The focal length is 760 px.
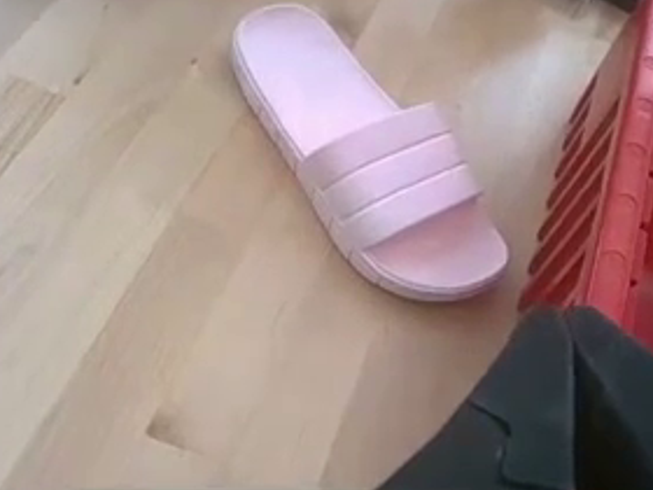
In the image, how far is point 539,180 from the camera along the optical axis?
572 millimetres

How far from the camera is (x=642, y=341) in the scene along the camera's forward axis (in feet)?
1.669

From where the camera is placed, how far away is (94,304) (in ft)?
1.481

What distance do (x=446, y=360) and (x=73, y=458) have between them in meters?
0.212

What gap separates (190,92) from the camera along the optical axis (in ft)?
1.771

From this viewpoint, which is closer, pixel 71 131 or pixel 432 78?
pixel 71 131

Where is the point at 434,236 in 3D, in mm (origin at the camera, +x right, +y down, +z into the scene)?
(70, -5, 483)

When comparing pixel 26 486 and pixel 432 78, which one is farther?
pixel 432 78

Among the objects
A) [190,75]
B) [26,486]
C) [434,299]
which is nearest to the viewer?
[26,486]

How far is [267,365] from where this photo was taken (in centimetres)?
45.4

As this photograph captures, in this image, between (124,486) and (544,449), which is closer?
(544,449)

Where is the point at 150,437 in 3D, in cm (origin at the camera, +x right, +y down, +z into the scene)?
(-8.8, 10.0, 42.2)

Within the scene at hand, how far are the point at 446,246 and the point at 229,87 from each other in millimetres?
191

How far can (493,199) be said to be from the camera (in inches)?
21.77

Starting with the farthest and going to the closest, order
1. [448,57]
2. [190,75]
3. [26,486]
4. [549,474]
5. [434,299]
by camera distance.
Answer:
[448,57] → [190,75] → [434,299] → [26,486] → [549,474]

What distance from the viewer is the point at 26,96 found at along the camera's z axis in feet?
1.680

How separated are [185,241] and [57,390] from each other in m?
0.110

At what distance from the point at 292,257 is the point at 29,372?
0.155 metres

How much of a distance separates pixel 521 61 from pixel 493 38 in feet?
0.105

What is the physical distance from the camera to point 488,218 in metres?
0.508

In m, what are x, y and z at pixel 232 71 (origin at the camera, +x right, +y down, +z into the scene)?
(-0.063, -0.123, 0.558)

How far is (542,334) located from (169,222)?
413 mm

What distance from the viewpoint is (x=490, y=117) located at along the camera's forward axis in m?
0.593
